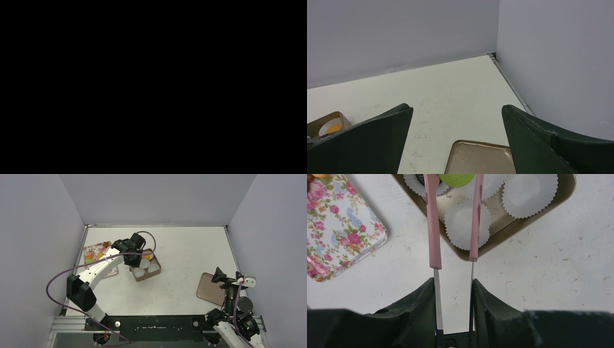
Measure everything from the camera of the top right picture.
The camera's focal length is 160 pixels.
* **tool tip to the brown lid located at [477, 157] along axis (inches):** 1.5
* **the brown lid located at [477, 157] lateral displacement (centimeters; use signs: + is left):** -5.0
